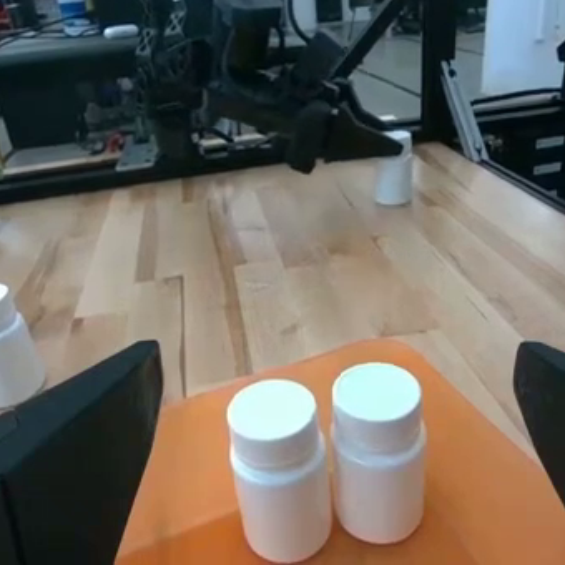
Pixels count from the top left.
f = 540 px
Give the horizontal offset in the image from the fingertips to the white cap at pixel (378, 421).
Best guess: 0.023 meters to the right.
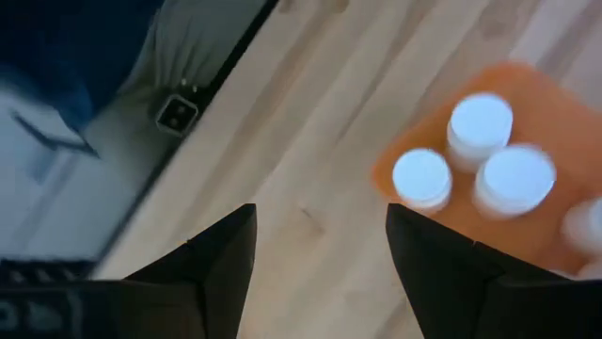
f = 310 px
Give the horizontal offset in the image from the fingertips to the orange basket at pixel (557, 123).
Best guess: 0.196 meters to the right.
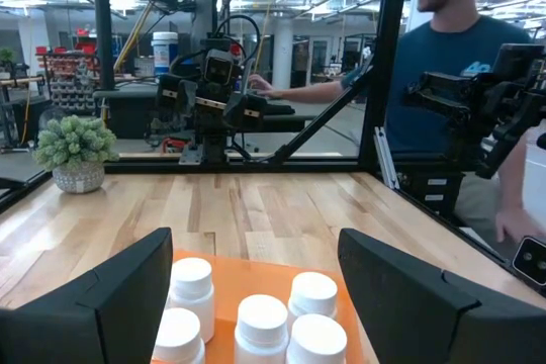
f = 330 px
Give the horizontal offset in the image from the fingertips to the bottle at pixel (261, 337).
Best guess: 0.013 meters to the right.
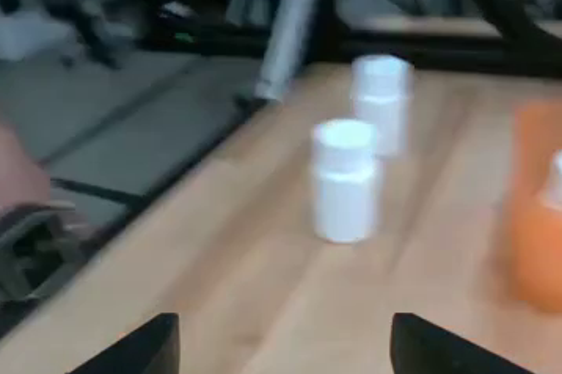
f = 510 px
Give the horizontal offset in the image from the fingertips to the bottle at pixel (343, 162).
Best guess: 0.045 meters to the right.
